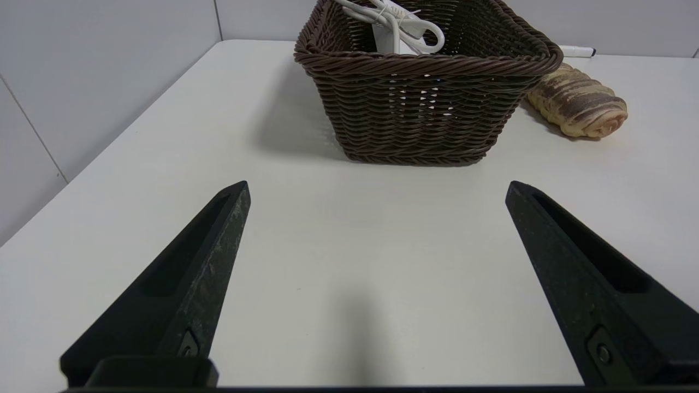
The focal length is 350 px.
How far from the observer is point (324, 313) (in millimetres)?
228

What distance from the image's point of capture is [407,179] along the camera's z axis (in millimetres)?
320

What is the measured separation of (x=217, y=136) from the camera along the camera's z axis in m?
0.373

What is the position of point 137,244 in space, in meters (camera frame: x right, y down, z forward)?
(-0.159, 0.038, 0.266)

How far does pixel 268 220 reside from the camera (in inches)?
11.20

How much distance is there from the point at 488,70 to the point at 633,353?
0.698 feet

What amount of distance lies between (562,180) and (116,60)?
0.466 meters

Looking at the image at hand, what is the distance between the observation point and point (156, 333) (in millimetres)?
64

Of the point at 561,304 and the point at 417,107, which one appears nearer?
the point at 561,304

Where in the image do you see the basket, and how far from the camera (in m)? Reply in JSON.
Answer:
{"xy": [432, 108], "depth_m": 0.276}

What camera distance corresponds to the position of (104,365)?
0.057m

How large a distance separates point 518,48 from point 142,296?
34.0 cm

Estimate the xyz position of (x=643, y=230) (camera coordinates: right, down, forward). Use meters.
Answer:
(0.241, 0.029, 0.283)

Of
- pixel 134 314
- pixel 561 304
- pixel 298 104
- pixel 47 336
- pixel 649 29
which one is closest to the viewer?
pixel 134 314

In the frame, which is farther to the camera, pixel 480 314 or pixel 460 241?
pixel 460 241

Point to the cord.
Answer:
[399,24]

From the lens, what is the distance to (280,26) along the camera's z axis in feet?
1.935

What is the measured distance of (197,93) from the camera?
44.6 cm

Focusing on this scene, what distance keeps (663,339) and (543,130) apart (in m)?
0.373
